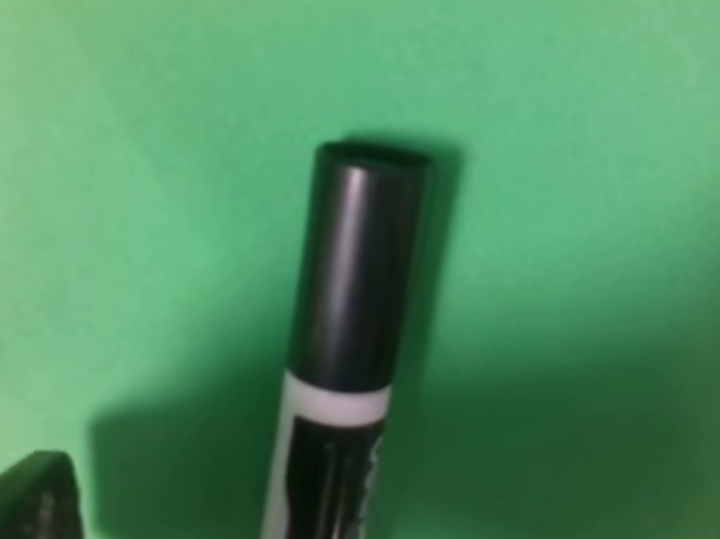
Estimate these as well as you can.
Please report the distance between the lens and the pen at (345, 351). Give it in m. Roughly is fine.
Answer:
Somewhere near 0.11 metres.
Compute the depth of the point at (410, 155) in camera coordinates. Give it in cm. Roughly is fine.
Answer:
Estimated at 12 centimetres.
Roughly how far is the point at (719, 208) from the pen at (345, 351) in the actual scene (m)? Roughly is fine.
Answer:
I'd say 0.06 metres.
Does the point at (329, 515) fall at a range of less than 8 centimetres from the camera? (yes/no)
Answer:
No.
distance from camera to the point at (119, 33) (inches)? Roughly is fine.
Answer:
The point at (119, 33) sits about 5 inches away.
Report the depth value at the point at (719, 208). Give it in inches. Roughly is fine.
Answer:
Its depth is about 5 inches.
